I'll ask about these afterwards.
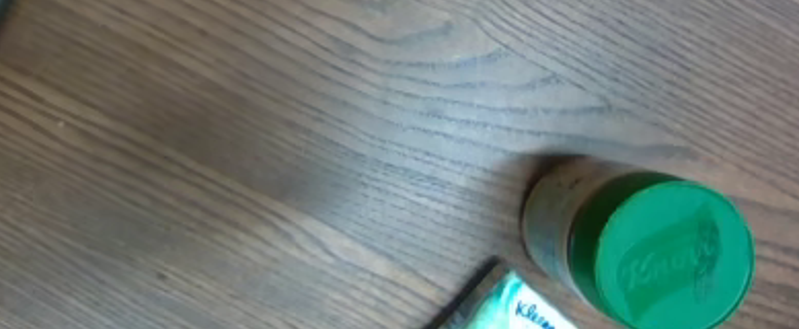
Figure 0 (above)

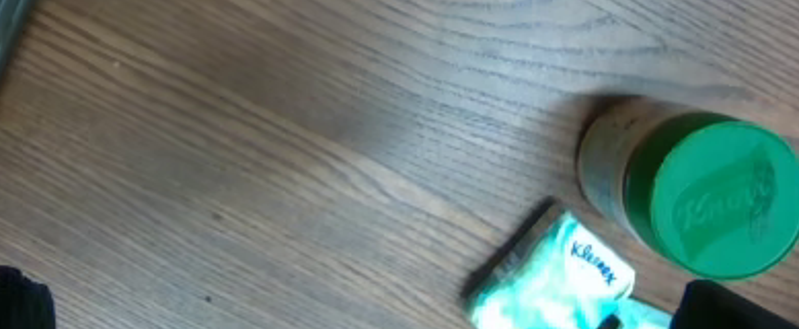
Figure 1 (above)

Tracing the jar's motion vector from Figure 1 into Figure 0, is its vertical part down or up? down
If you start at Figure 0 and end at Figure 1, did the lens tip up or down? down
